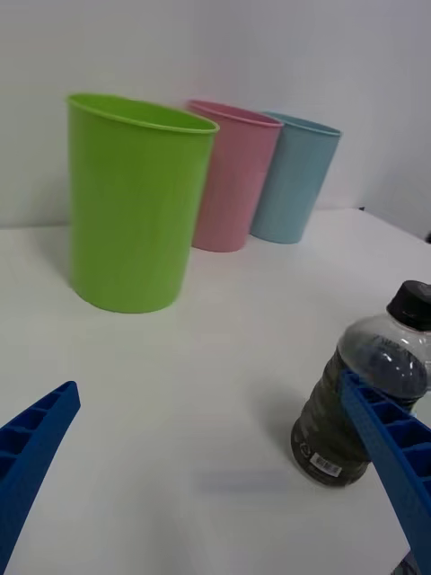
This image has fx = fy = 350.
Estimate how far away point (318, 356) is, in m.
0.441
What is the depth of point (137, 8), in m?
0.490
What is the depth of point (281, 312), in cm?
51.1
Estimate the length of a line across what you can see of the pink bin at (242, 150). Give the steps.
True span ≈ 26.8 cm
Edges: (204, 249), (236, 108)
Span in the image = √((236 - 204)² + (249 - 108)²) = 145 px
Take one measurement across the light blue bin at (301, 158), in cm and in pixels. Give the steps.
True span ≈ 27.1 cm
Edges: (271, 241), (304, 120)
Span in the image = √((304 - 271)² + (241 - 120)²) = 125 px
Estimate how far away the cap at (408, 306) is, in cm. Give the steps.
True span ≈ 3.1 cm
Edges: (408, 280), (408, 325)
Span in the image = 325 - 280 = 45 px
Distance from the camera = focal length · true span / span in the image = 350 · 3.1 / 45 = 24.1 cm
